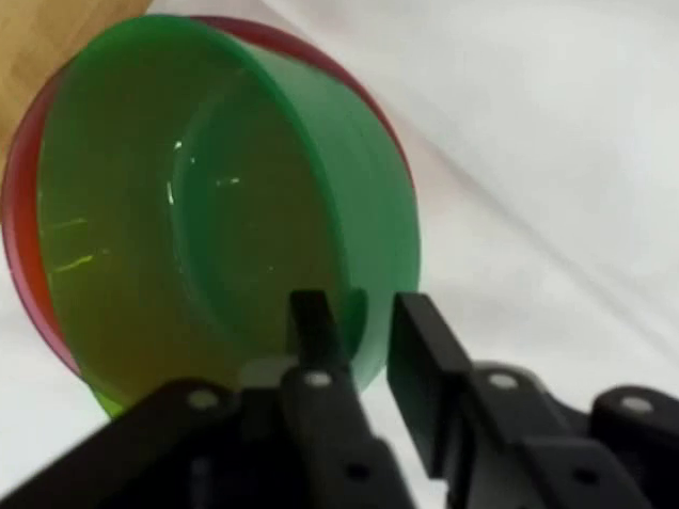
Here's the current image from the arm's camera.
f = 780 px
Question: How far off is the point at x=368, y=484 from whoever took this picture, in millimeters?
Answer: Approx. 94 millimeters.

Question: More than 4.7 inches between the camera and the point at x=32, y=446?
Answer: Yes.

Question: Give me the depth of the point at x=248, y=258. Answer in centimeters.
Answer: Approx. 23.4 centimeters.

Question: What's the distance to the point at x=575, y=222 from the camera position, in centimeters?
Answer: Approx. 25.7 centimeters.

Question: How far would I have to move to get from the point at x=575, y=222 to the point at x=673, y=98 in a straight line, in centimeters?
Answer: Approx. 4.4 centimeters.

